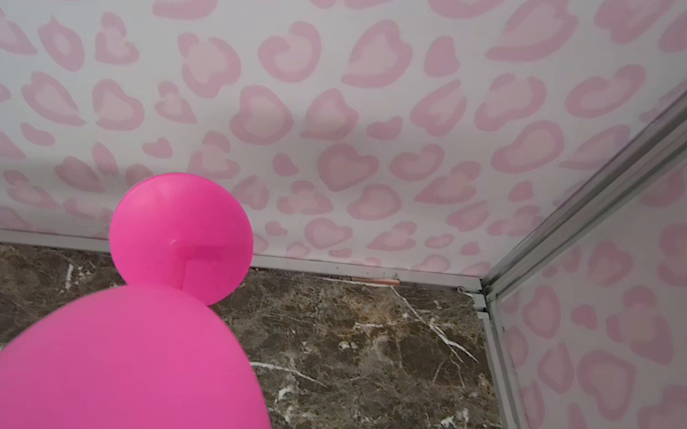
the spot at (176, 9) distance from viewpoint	13 inches.
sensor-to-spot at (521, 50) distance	15 inches.
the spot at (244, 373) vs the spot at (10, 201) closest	The spot at (244, 373).
